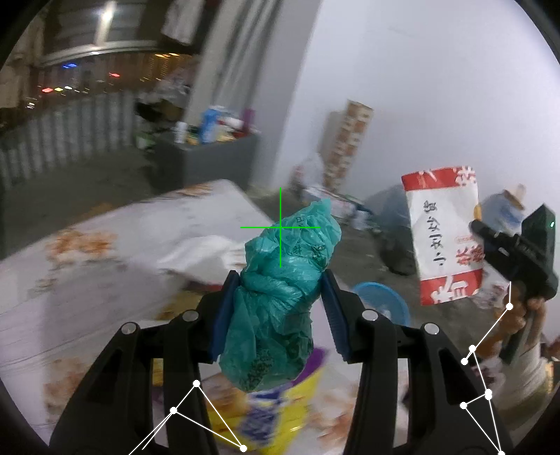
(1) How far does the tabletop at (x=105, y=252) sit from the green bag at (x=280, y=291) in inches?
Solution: 13.5 in
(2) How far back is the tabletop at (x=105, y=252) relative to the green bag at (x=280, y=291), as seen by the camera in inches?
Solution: 6.9 in
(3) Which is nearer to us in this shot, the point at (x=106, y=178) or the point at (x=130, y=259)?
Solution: The point at (x=130, y=259)
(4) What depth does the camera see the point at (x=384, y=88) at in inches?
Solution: 49.5 in
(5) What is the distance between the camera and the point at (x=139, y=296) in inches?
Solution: 9.6 in
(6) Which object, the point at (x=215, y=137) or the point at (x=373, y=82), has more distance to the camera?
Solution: The point at (x=373, y=82)
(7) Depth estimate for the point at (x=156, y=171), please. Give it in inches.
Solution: 43.4 in
